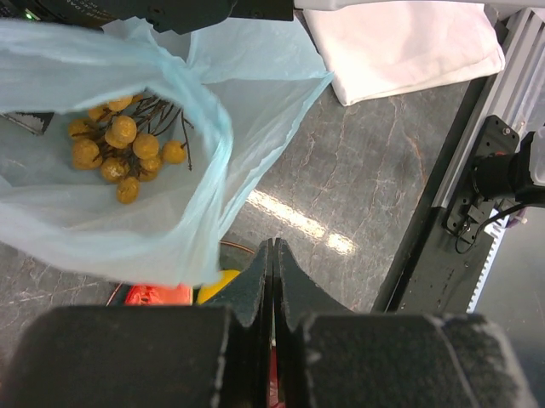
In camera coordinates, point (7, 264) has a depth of 31.9 centimetres.
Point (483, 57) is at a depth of 48.9 centimetres.
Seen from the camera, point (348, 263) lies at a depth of 43.7 centimetres.
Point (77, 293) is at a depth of 33.7 centimetres.
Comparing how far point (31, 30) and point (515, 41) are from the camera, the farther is point (515, 41).
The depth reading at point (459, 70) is 48.5 centimetres.
